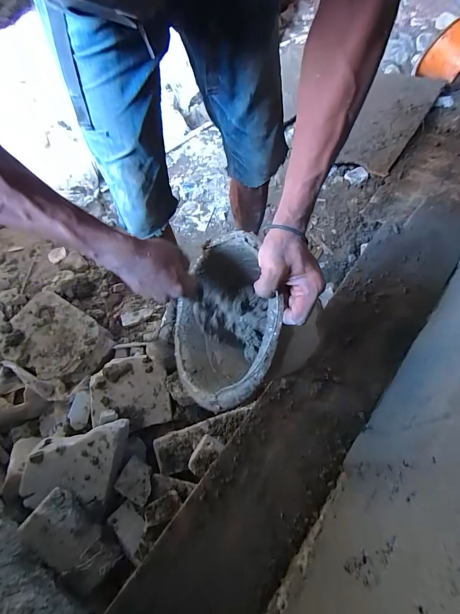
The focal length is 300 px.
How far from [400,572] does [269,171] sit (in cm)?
64.1

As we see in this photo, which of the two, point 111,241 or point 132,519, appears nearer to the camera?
point 111,241

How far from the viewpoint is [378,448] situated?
445 millimetres

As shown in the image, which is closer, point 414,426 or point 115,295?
point 414,426

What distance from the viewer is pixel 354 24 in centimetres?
27.5

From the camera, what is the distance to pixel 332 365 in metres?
0.729

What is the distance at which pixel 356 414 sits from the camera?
0.693 m

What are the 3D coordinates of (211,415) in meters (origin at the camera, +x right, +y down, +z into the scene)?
(-0.048, 0.279, 0.779)

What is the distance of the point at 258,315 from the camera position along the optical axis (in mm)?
510

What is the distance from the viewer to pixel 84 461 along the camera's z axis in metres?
0.680

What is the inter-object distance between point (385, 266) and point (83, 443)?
87.7 centimetres

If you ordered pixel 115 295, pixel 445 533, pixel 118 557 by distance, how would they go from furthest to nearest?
1. pixel 115 295
2. pixel 118 557
3. pixel 445 533

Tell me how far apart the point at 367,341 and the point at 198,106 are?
130.6 cm

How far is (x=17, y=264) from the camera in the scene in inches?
42.19

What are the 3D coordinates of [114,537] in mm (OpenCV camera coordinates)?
(-256, 511, 669)

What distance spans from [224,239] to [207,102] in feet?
0.982

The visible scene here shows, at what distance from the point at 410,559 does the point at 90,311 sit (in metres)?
0.988

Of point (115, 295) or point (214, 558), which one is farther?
point (115, 295)

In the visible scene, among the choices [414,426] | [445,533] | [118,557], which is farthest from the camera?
[118,557]

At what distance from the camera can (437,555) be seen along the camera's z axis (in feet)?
0.726

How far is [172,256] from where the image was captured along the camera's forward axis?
38.9cm

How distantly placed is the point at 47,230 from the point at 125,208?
0.860 feet

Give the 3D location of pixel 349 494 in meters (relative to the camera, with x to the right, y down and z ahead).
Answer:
(0.175, 0.275, 0.443)
